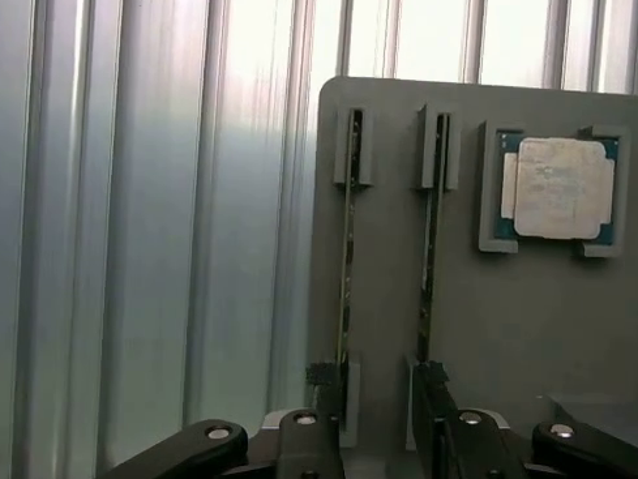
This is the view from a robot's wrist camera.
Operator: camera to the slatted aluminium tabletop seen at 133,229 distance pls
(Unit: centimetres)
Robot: 24.3 cm
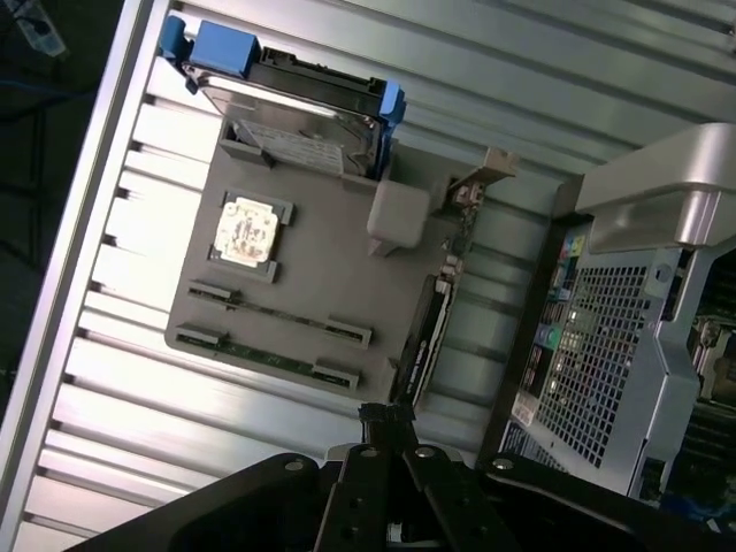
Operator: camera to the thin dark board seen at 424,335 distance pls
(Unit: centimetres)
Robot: 29.1 cm
